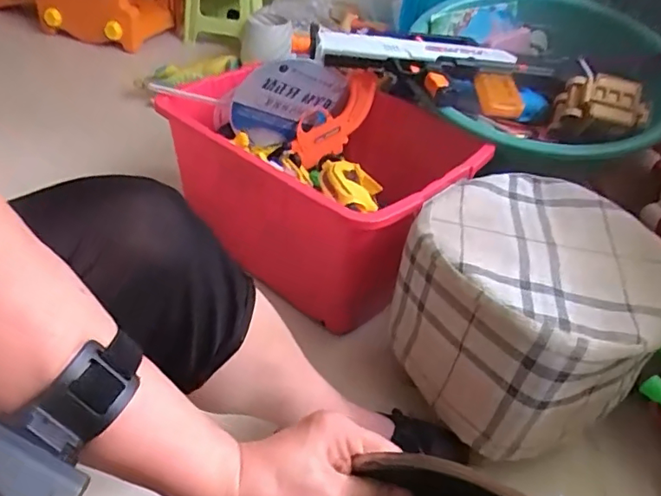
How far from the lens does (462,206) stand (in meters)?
0.654

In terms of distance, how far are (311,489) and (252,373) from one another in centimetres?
19.0

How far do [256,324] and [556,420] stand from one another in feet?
1.127

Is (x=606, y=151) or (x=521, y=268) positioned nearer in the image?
(x=521, y=268)

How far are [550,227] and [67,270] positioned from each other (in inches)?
21.46

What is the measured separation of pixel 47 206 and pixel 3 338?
0.499ft

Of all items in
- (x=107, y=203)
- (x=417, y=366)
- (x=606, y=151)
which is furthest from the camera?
(x=606, y=151)

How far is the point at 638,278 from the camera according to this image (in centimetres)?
58.9

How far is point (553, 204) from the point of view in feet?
2.255

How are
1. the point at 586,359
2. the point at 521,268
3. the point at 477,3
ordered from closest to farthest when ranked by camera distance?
the point at 586,359 < the point at 521,268 < the point at 477,3

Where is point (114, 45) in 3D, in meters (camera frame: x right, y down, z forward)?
(-0.658, -0.617, 1.595)

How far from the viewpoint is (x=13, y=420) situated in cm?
25.0

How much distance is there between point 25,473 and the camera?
24.1 centimetres

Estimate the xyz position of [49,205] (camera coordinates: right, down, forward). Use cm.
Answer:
(-20.1, -3.0, 37.2)

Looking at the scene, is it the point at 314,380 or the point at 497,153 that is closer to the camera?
the point at 314,380

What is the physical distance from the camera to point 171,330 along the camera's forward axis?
411 millimetres

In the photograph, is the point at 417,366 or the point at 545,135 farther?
the point at 545,135

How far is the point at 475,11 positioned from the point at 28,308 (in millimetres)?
884

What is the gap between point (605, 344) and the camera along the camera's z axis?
1.695 feet

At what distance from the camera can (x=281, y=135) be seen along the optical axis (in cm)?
98.2

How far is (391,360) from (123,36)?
1.326m

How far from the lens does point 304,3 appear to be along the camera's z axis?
1528mm

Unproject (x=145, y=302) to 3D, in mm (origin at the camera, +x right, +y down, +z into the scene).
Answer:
(-141, 41, 399)
